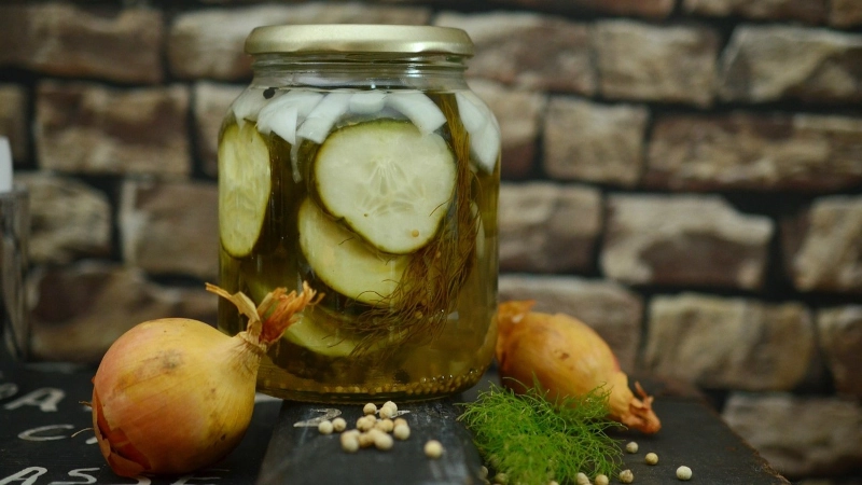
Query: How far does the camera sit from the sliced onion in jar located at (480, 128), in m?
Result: The depth is 0.500 m.
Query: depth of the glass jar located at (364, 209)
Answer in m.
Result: Depth: 0.470 m.
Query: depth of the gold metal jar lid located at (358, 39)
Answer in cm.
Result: Maybe 47.3 cm.
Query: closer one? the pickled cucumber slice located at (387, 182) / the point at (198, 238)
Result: The pickled cucumber slice located at (387, 182) is nearer.
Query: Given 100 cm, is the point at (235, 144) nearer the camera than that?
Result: Yes
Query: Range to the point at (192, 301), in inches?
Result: It's about 27.1 in away.
